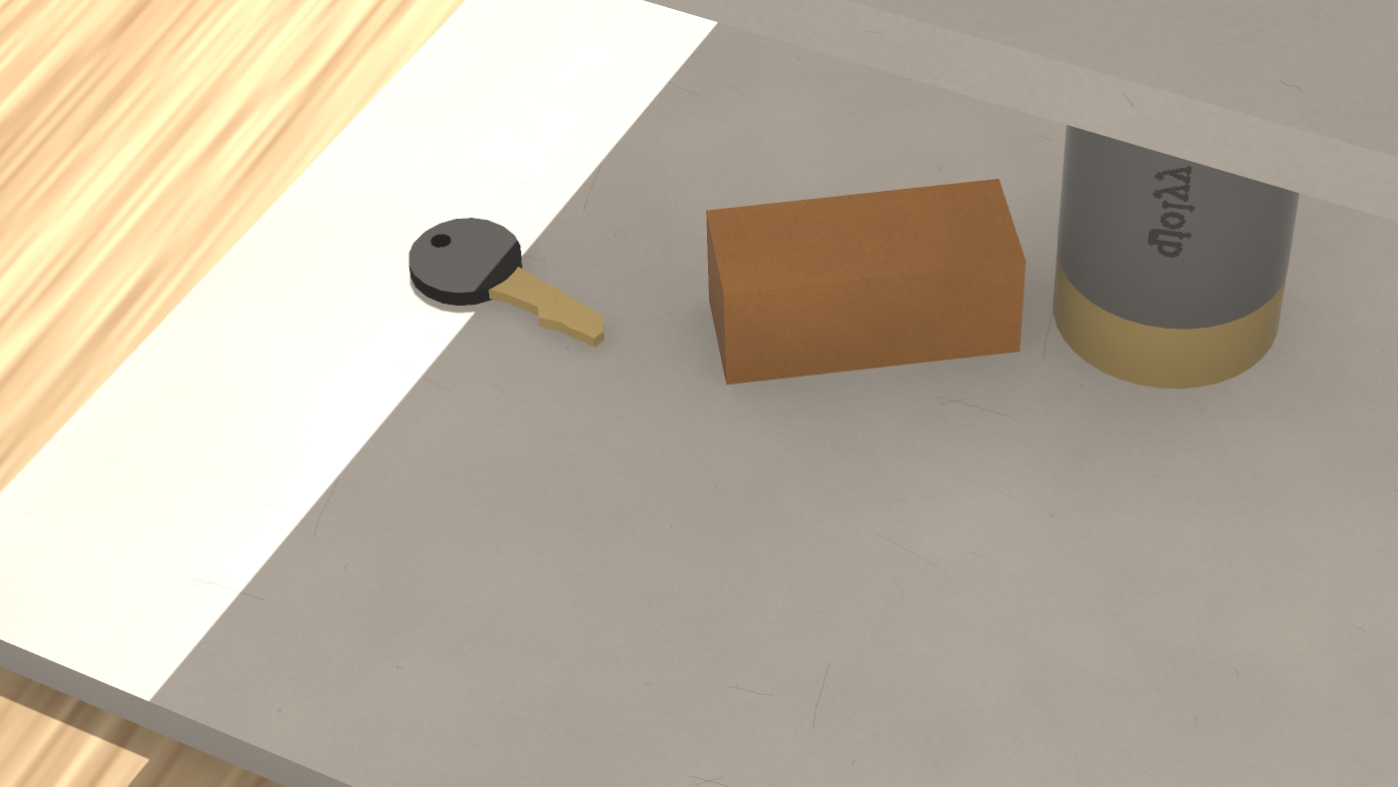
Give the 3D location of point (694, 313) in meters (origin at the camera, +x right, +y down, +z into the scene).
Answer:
(-0.001, -0.015, 0.549)

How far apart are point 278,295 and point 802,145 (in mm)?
110

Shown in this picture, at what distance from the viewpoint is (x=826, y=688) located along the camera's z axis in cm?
48.2

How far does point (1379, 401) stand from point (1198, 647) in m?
0.070

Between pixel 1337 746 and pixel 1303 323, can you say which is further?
pixel 1303 323

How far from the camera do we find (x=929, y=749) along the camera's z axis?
47.3cm

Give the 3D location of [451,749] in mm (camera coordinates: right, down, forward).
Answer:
(-40, 58, 475)

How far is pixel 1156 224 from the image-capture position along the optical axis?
0.505 meters

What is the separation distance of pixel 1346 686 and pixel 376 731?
0.526 ft

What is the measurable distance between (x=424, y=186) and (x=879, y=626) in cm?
14.6

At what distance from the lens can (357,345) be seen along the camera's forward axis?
546 millimetres

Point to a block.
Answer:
(865, 281)

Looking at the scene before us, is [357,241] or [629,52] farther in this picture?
[629,52]

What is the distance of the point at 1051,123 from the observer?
0.587 metres

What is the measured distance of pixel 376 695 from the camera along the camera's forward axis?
0.484 meters

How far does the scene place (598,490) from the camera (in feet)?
1.695

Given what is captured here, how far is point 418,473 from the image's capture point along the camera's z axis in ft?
1.709

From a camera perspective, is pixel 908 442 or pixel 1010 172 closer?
pixel 908 442
